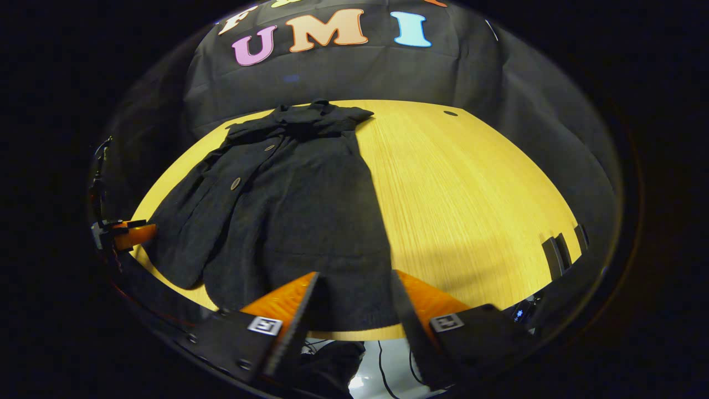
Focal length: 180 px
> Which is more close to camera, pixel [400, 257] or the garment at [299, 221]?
pixel [400, 257]
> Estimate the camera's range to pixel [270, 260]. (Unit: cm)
17.6 cm
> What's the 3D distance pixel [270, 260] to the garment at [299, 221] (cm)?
6.1 cm
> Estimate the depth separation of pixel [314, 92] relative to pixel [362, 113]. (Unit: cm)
28.4 cm
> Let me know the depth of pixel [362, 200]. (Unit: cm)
22.4 cm
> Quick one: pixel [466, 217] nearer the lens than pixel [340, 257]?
no
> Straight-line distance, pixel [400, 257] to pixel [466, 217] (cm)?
11.3 cm
